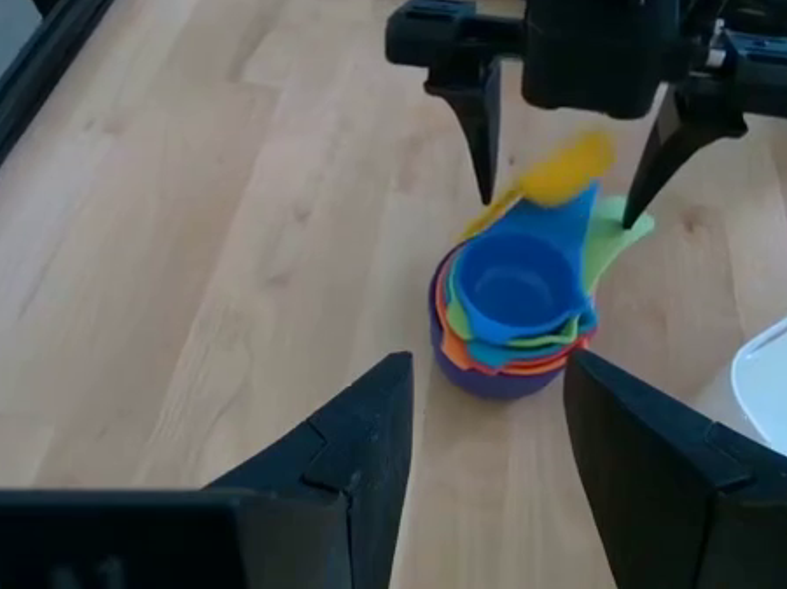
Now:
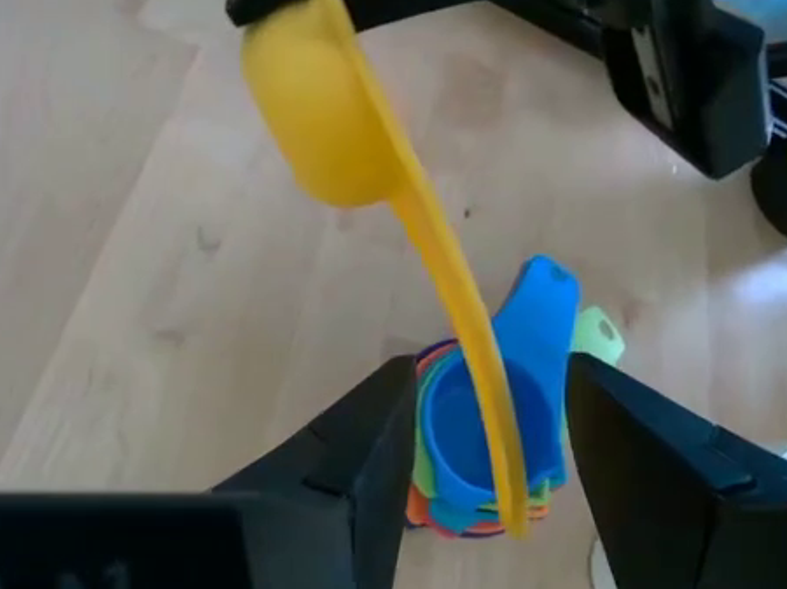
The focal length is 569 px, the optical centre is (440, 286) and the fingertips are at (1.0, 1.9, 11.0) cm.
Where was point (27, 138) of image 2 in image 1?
[174, 169]
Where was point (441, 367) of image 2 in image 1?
[464, 250]
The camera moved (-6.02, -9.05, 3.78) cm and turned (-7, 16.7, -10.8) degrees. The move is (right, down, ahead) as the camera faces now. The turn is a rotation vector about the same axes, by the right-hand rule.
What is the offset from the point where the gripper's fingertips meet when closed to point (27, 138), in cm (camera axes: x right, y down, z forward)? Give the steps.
Match in image 1: (174, 169)
Lens distortion: small
Without the rotation = (174, 169) rotated by (7, -16.7, 10.8) degrees = (-42, -19)
Disparity in y = -19 - 138 = -157 px
Pixels from centre = -19 - 286 = -305 px
Depth = (focal length * move down - pixels from centre * move ahead) / disparity = (569 * (-9.05) - (-305) * 3.78) / (-157) = (-5149.45 - (-1152.9)) / (-157) = -3996.55 / (-157) = 25.5 cm
Right of the camera: about -18.8 cm
Down from the camera: about -6.7 cm
Offset = (right, down, depth) - fingertips = (-18.8, -6.7, 25.5) - (1.0, 1.9, 11.0) = (-19.8, -8.6, 14.5) cm
Between the fingers? no
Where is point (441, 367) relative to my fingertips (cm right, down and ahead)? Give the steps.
Match in image 1: (464, 250)
Lens distortion: small
Without the rotation = (464, 250) rotated by (7, -16.7, 10.8) degrees = (309, 166)
Disparity in y = 166 - 367 = -201 px
Pixels from centre = 166 - 286 = -120 px
Depth = (focal length * move down - pixels from centre * move ahead) / disparity = (569 * (-9.05) - (-120) * 3.78) / (-201) = (-5149.45 - (-453.6)) / (-201) = -4695.85 / (-201) = 23.4 cm
Right of the camera = (x - centre x) * depth / focal length = (441 - 440) * 23.4 / 569 = 0.0 cm
Down from the camera = (y - centre y) * depth / focal length = (367 - 286) * 23.4 / 569 = 3.3 cm
Offset = (right, down, depth) - fingertips = (0.0, 3.3, 23.4) - (1.0, 1.9, 11.0) = (-1.0, 1.4, 12.4) cm
Between the fingers? no
